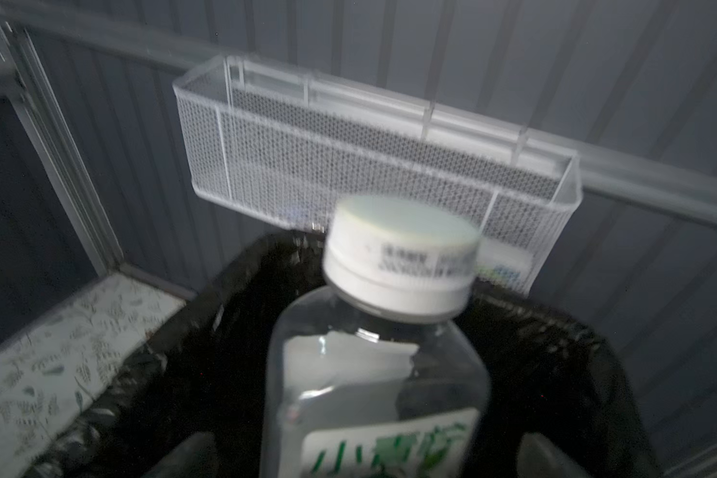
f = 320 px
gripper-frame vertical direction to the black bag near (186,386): Down.
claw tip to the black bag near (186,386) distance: 173 mm.
